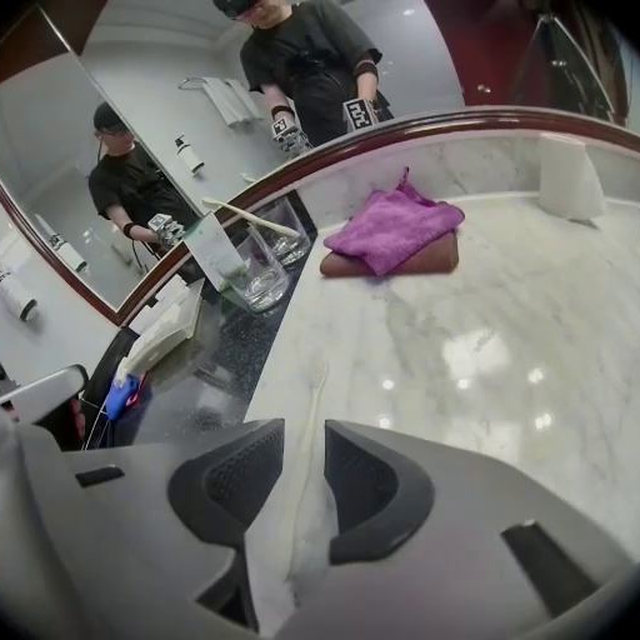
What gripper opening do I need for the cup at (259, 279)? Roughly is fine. 72 mm
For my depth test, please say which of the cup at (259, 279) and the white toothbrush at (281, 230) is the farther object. The white toothbrush
